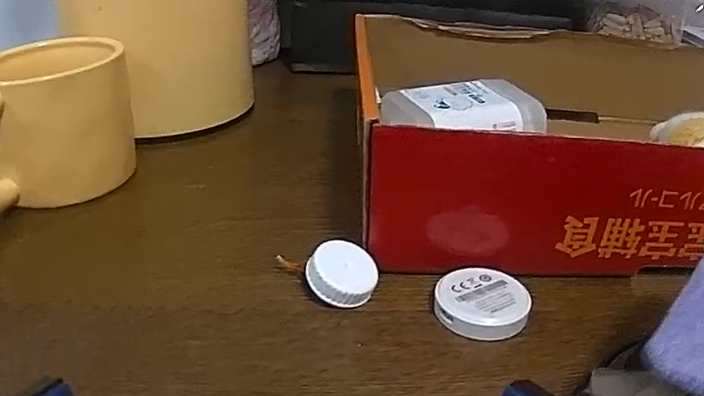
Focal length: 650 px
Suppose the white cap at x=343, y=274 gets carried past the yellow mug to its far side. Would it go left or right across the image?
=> left
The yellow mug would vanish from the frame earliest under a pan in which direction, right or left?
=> right
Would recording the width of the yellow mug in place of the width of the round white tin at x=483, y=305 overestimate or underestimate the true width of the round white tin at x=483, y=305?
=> overestimate
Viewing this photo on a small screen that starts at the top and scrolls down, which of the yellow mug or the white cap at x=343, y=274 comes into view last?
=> the white cap
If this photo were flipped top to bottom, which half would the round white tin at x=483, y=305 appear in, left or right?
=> right
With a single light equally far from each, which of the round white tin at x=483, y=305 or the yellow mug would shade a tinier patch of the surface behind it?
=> the round white tin
